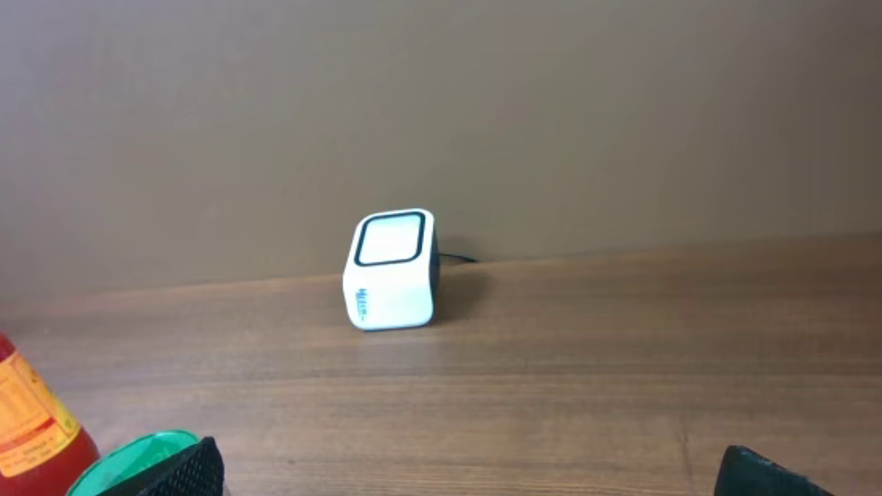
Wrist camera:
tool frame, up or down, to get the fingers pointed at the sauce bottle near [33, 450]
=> down
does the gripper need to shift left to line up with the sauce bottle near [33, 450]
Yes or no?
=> yes
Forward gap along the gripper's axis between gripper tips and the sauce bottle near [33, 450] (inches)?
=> 7.1 in
